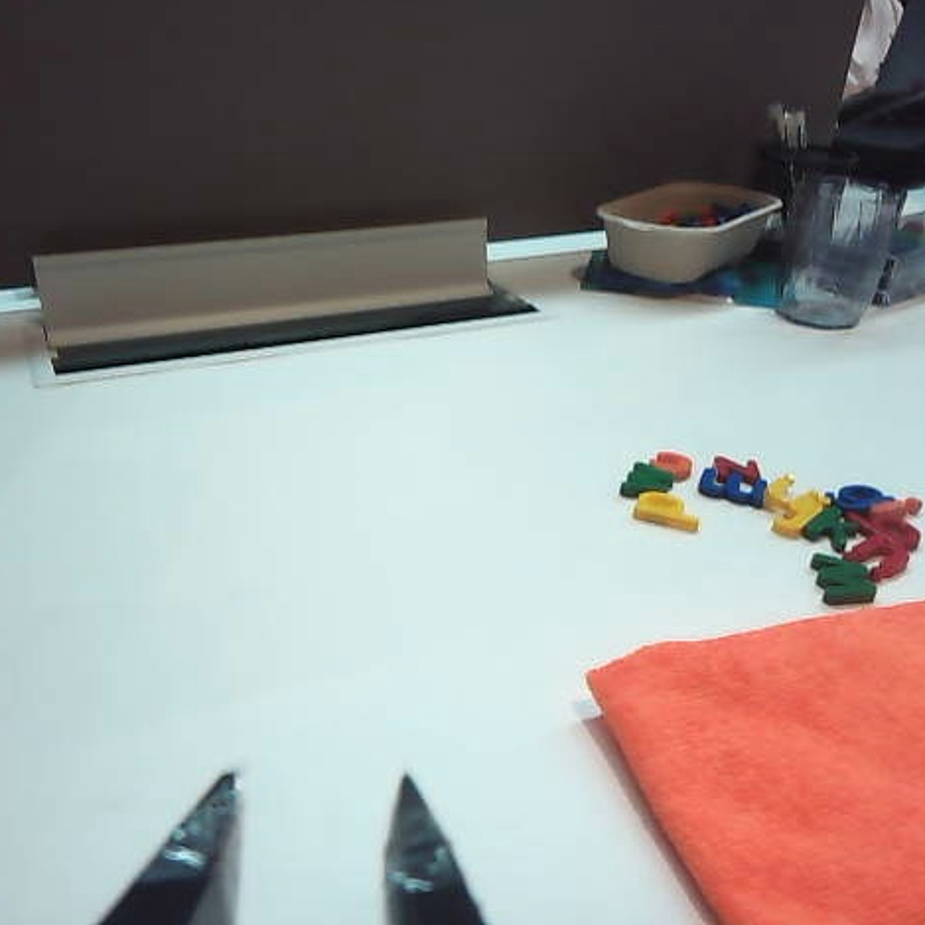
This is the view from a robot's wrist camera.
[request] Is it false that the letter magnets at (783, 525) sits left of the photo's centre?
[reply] Yes.
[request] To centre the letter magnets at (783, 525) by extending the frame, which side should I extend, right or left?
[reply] Right.
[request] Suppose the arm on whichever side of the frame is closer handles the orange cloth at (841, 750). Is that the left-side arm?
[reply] No.
